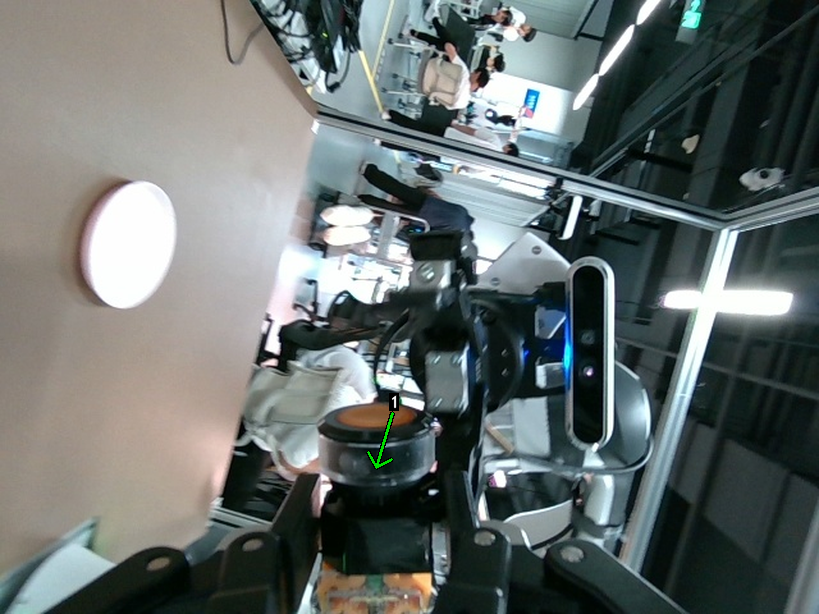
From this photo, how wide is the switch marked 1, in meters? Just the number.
0.036
